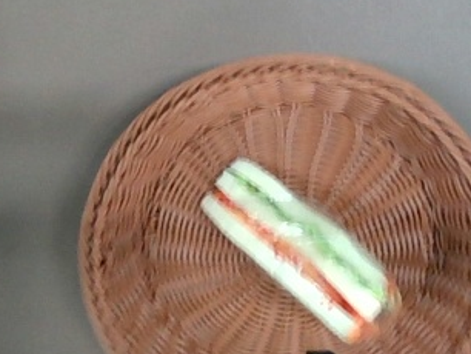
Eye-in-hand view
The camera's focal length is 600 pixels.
From the basket at 131,171, in which camera directions and by how much does the sandwich at 300,248 lie? Left/right, up/down, forward/back please.
Answer: Right: 4.3in, then down: 1.9in, then back: 1.5in.
Is the sandwich at 300,248 narrower than a width of 4in?
Answer: Yes.
